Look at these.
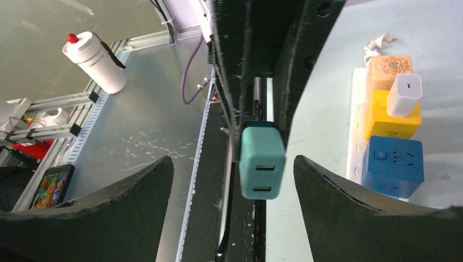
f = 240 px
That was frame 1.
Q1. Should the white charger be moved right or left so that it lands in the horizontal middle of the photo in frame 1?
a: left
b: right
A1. a

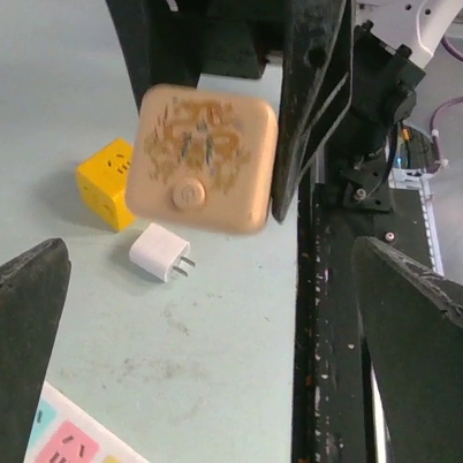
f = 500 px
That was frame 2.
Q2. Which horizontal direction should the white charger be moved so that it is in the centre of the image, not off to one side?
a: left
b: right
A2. b

